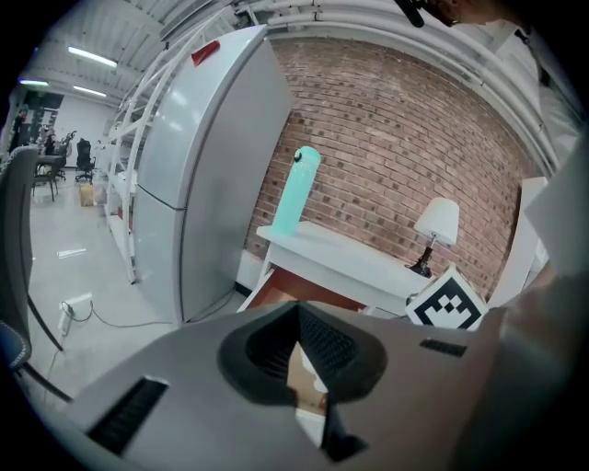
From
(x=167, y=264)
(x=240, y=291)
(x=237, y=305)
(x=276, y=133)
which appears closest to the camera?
(x=167, y=264)

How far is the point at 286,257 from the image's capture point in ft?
1.179

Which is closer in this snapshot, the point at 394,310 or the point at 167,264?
the point at 394,310

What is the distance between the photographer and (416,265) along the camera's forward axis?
1.748ft

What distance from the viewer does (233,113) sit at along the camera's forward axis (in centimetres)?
41.0

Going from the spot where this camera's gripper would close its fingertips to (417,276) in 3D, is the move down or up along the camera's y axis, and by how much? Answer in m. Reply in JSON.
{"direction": "down", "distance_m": 0.125}

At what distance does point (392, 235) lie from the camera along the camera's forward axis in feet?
2.460

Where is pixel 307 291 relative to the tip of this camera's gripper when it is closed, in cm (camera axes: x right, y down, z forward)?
(3.3, 12.9, 31.6)

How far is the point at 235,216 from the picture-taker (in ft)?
2.400

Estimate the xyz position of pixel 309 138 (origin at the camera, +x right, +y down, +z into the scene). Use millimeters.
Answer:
(96, -633, 803)

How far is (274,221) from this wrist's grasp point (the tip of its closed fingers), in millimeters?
263

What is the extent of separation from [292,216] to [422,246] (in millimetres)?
909

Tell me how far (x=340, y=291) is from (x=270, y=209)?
2.421 ft

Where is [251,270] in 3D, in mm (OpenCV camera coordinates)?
(-333, 281, 1018)

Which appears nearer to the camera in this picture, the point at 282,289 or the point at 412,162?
the point at 282,289

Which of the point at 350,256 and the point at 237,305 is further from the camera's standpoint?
the point at 237,305

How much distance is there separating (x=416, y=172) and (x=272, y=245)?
0.958 metres

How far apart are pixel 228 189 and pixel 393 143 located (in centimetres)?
99.8

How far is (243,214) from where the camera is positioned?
0.804m

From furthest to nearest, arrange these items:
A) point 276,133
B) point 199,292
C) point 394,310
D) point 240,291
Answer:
point 240,291, point 276,133, point 199,292, point 394,310

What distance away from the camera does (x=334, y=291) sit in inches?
13.46

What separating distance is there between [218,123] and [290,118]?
2.133 ft

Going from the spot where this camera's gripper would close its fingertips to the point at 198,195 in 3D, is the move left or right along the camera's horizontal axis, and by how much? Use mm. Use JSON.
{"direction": "left", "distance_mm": 374}

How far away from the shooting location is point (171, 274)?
0.448 meters

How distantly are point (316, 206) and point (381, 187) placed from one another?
0.421 metres

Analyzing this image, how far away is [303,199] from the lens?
0.343 metres

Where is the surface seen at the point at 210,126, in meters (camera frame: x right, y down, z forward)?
(-0.292, -0.372, 0.360)
